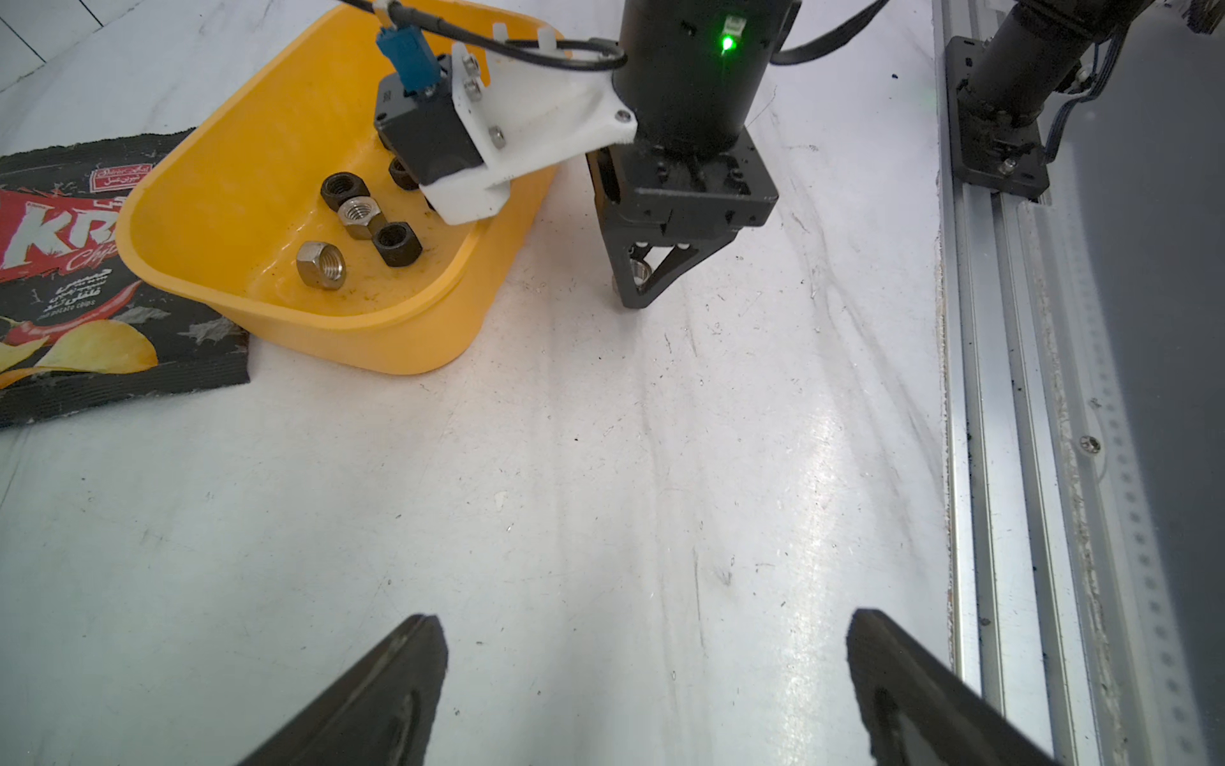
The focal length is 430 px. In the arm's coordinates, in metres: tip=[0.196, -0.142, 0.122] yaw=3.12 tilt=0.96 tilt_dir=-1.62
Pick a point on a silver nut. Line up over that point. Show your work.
Silver nut: pixel (321, 262)
Going straight down, the gripper lands at: (616, 628)
Error right in the image ≈ -0.168 m
Error up in the image ≈ 0.168 m
Image right, in the arm's axes = (cos(yaw), sin(yaw)) = (cos(3.12), sin(3.12)) = (-1.000, 0.022)
Image up, in the arm's axes = (-sin(yaw), cos(yaw)) = (-0.022, -1.000)
Move = error right · image right + error up · image up = -0.168 · (-1.000, 0.022) + 0.168 · (-0.022, -1.000) = (0.164, -0.172) m
Target = tip + move = (0.196, -0.142) + (0.164, -0.172) = (0.360, -0.314) m
Length of the move = √(0.164² + (-0.172)²) = 0.238 m
Lined up before the move (within 0.02 m)? 0.238 ≥ 0.02, so no
